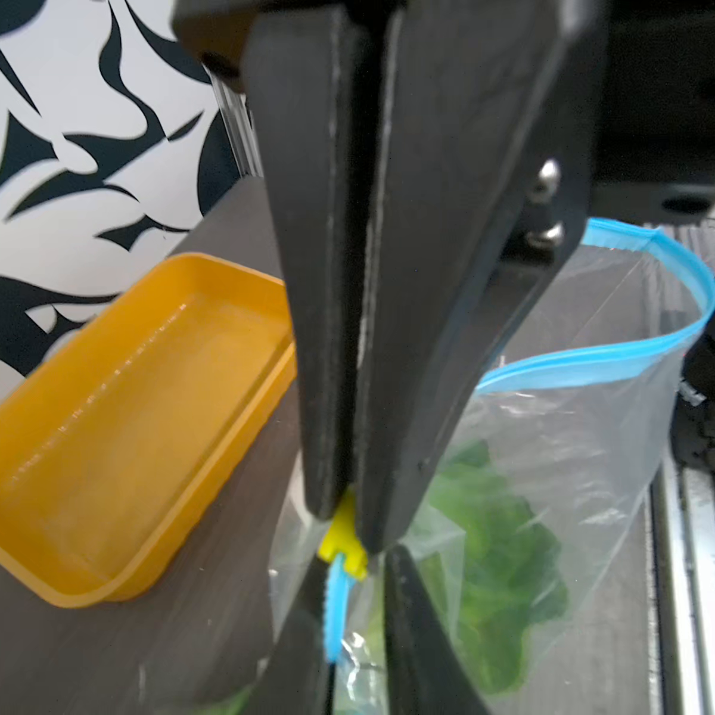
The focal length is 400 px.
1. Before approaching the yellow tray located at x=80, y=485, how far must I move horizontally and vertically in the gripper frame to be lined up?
28.9 cm to the left, then 22.5 cm down
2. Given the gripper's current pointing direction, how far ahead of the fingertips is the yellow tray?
24.8 cm
